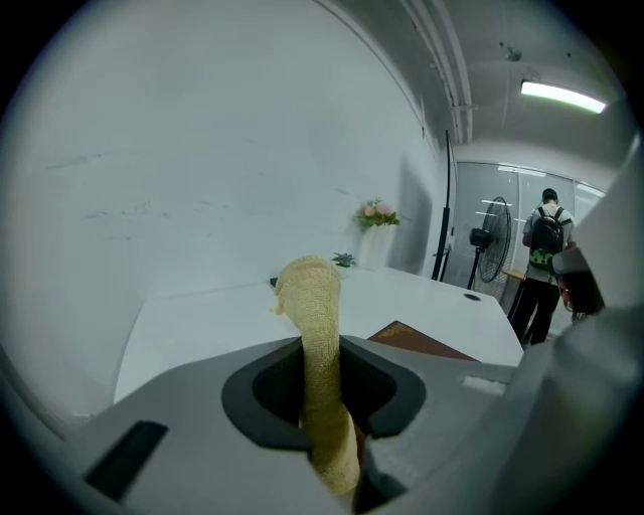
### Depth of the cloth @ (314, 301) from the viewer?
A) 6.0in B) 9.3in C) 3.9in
C

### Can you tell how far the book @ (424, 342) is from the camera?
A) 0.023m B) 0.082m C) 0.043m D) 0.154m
D

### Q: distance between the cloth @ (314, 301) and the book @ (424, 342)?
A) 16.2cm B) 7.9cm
A

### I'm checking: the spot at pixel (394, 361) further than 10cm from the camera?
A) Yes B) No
B

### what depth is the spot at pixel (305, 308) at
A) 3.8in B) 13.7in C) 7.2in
A

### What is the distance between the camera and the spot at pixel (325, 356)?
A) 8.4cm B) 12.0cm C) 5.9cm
A

